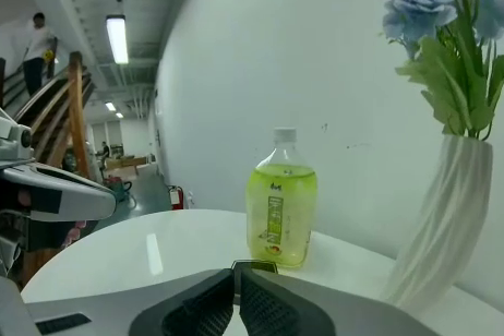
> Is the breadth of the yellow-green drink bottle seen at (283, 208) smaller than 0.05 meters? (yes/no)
no
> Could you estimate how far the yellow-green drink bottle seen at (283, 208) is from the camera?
Looks like 0.204 meters.
